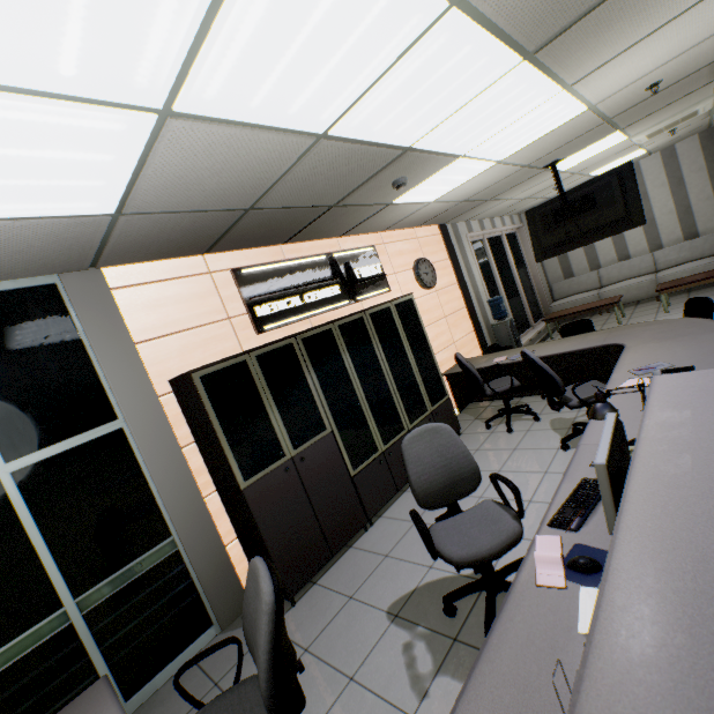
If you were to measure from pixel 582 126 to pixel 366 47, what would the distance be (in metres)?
3.84

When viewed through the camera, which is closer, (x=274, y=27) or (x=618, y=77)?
(x=274, y=27)

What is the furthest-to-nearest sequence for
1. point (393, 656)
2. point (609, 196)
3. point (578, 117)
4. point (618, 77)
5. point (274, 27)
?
point (609, 196) → point (578, 117) → point (618, 77) → point (393, 656) → point (274, 27)

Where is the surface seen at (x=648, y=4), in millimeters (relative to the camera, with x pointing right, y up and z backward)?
(1804, 2179, -2281)

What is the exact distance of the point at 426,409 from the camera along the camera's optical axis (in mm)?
4969

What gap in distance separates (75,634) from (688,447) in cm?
387

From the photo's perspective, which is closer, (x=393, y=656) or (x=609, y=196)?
(x=393, y=656)

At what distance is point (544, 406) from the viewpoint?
5.33 metres

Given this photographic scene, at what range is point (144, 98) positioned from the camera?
1572 millimetres

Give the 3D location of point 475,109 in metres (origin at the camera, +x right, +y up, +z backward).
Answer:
(0.90, 1.89, -2.82)

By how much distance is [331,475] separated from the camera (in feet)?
12.1

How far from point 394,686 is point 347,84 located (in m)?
3.43

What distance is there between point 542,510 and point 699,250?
9.03 meters

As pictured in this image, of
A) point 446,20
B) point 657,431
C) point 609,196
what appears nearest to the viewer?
point 657,431

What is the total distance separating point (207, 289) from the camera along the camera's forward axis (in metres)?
3.78

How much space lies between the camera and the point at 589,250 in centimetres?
1001

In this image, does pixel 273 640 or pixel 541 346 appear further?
pixel 541 346

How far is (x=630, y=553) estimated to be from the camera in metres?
1.05

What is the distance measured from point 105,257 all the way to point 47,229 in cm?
71

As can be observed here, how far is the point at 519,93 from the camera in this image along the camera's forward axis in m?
2.83

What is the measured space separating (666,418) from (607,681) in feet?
4.25

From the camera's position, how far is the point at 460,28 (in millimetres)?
1865

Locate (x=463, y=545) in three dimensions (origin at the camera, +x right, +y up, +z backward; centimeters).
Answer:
(66, -116, -225)
